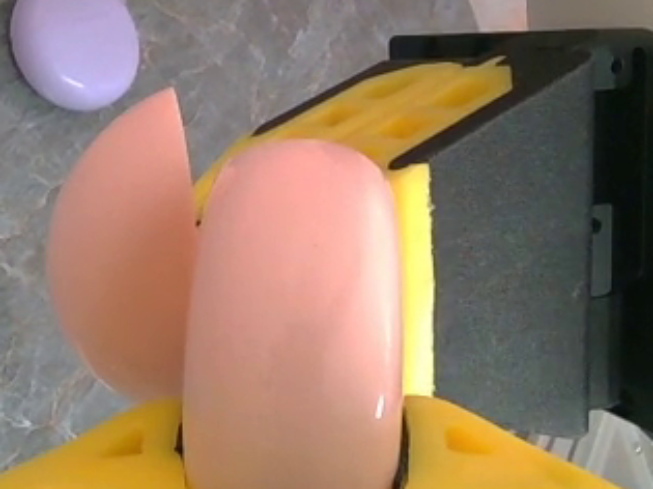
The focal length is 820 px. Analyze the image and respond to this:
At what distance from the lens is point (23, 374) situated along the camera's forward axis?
264 mm

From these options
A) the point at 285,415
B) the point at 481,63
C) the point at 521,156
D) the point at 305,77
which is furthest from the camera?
the point at 305,77

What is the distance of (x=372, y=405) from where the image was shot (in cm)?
7.1

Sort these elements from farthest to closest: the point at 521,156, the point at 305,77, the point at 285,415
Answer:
the point at 305,77
the point at 521,156
the point at 285,415

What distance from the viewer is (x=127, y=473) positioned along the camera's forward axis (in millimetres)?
75

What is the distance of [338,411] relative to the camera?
7.0 cm

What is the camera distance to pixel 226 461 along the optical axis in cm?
7.1

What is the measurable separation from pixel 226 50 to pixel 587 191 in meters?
0.267

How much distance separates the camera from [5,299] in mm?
260

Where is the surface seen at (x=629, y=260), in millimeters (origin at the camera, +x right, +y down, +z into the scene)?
(51, 2, 141)

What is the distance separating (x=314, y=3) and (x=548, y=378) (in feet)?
1.110

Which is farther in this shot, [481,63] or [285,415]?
[481,63]

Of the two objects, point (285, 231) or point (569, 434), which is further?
point (569, 434)

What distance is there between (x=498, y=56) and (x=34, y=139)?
0.623 feet

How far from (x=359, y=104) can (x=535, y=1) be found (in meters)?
0.060

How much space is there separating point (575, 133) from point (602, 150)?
0.018 m

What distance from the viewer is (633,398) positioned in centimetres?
14.7

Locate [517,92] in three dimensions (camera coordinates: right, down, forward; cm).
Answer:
(2.7, -2.2, 11.7)

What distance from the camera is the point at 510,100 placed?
0.116m

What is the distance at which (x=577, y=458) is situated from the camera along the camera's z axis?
64.1 centimetres

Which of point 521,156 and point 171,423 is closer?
point 171,423

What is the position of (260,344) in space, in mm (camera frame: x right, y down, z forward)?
(-6, 8, 70)

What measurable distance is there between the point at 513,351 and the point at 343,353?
0.189ft
